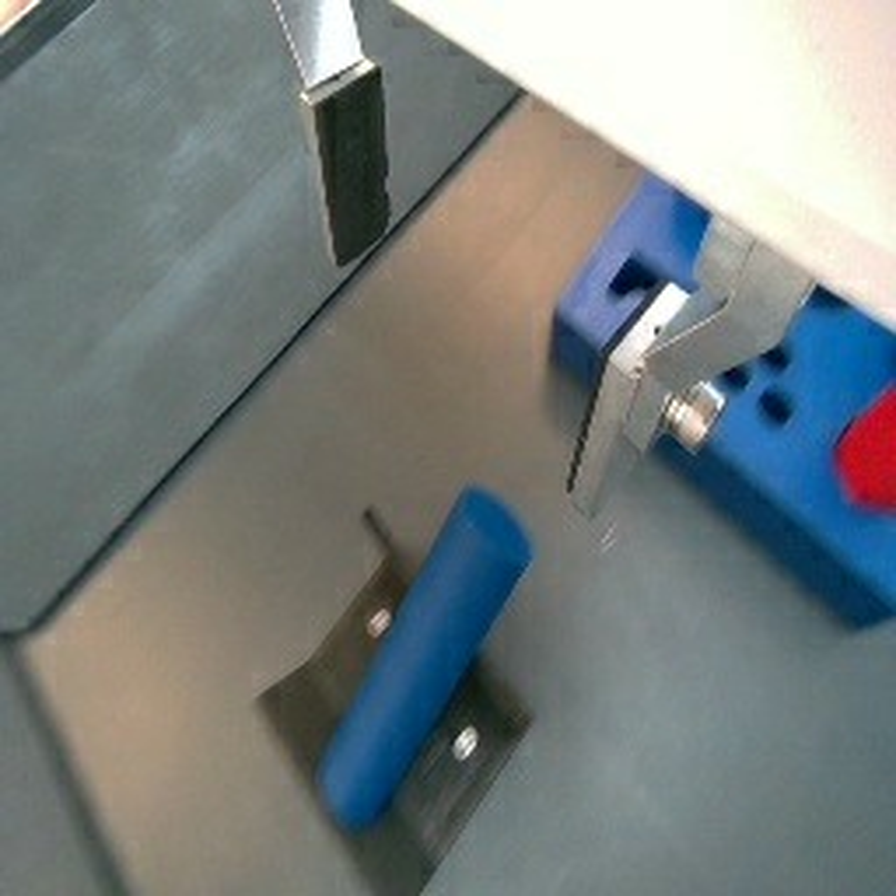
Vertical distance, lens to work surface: 35 cm
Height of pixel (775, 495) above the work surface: 5 cm
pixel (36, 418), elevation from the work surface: 6 cm
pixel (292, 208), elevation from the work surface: 5 cm
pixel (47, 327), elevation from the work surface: 8 cm
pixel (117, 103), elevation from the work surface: 12 cm
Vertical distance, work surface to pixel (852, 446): 6 cm
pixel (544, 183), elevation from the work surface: 0 cm
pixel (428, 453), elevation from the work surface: 0 cm
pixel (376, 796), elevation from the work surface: 5 cm
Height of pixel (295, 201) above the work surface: 5 cm
